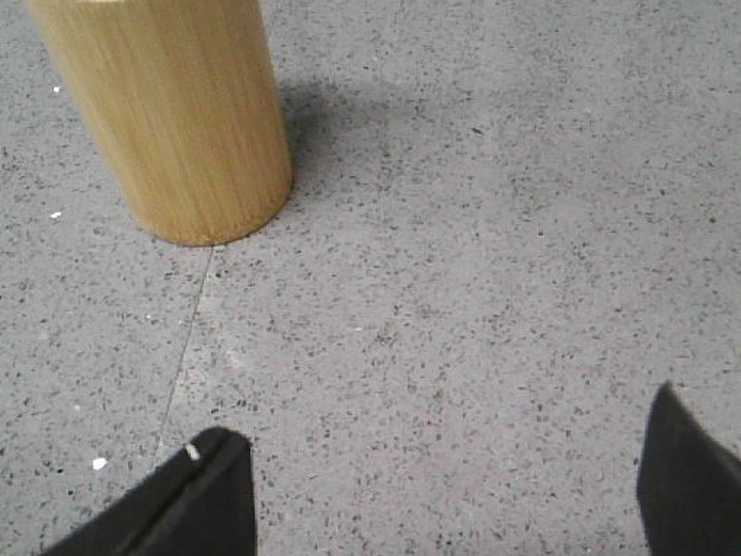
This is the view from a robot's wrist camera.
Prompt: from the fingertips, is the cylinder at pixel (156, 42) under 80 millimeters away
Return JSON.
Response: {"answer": false}

